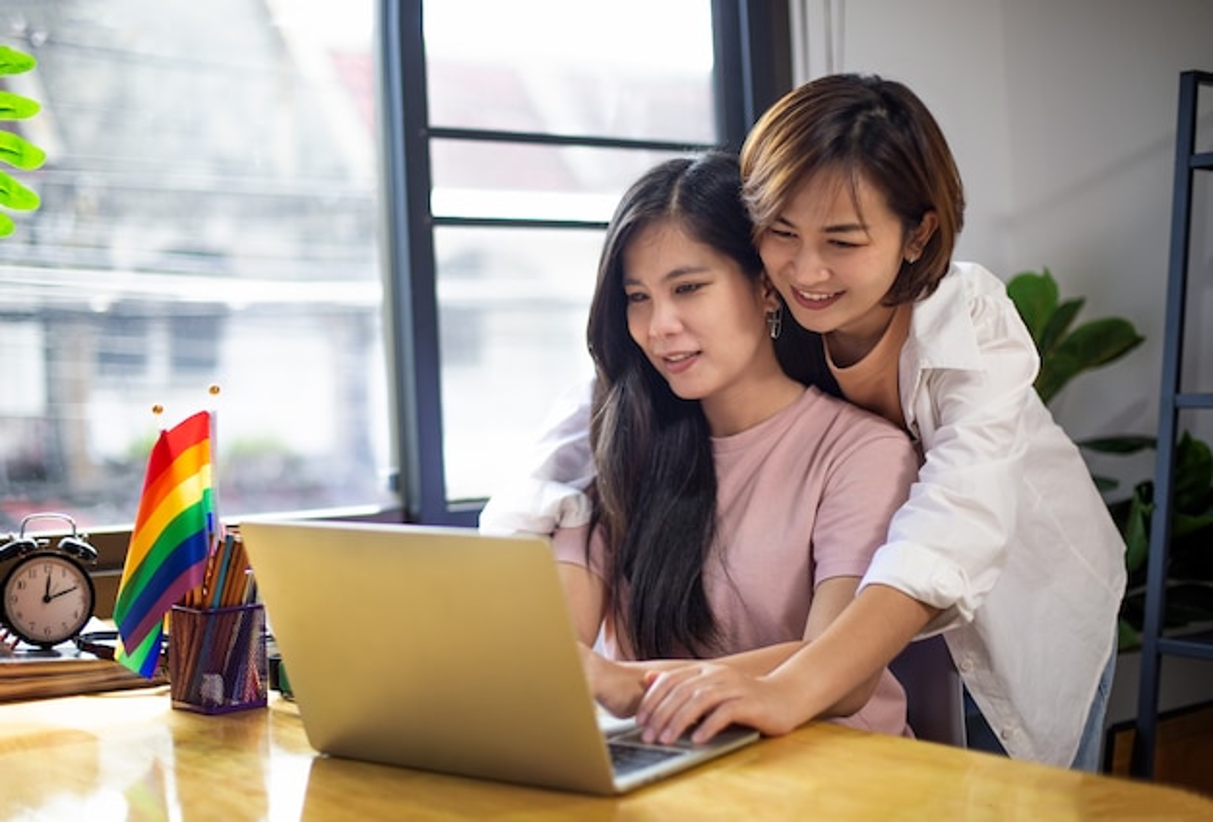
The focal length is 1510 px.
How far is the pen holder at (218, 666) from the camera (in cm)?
146.9
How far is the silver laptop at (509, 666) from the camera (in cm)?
109.5
